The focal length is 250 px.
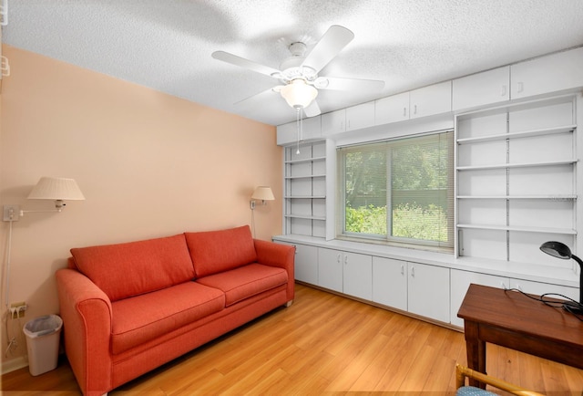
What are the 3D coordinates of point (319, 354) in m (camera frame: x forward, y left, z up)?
(2.18, -0.24, -1.34)

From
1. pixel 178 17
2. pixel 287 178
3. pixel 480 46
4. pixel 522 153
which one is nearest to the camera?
pixel 178 17

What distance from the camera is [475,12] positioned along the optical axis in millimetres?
1638

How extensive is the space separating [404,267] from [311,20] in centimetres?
252

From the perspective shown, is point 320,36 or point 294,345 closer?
point 320,36

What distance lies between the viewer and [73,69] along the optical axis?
2258 millimetres

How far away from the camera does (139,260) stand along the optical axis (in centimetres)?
234

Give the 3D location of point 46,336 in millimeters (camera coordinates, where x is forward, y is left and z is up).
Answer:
(1905, 1841, -1035)

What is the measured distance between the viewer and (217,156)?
3404 mm

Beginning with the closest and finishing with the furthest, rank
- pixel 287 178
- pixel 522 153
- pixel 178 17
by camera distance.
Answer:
pixel 178 17
pixel 522 153
pixel 287 178

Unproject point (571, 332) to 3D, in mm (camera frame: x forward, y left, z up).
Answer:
(1209, -1333, -639)

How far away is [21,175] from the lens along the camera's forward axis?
2.02 m

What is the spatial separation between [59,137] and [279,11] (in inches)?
83.4

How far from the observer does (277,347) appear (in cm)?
229

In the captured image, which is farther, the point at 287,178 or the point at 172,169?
the point at 287,178

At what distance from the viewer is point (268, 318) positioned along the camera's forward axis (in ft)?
9.21

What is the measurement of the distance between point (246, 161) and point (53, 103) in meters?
2.13

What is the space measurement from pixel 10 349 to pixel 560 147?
4909 millimetres

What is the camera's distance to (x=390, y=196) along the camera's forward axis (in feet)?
11.2

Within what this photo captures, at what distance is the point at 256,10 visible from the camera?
5.29 feet

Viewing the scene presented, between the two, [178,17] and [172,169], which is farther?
[172,169]

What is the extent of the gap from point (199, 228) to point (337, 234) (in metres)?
2.01

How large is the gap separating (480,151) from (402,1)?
190cm
